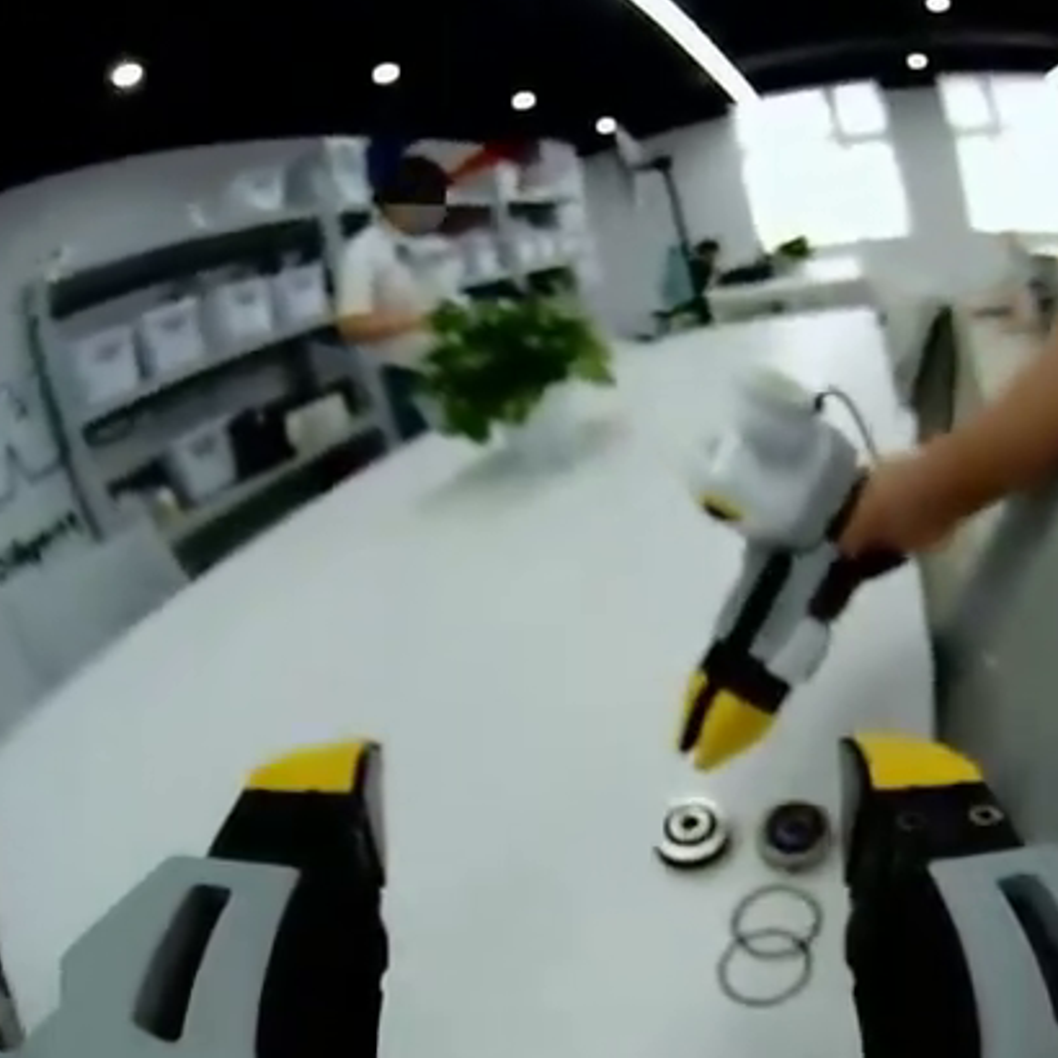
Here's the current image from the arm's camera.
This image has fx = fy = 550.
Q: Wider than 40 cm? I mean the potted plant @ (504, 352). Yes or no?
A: No
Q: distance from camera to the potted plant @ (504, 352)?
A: 84.9 cm
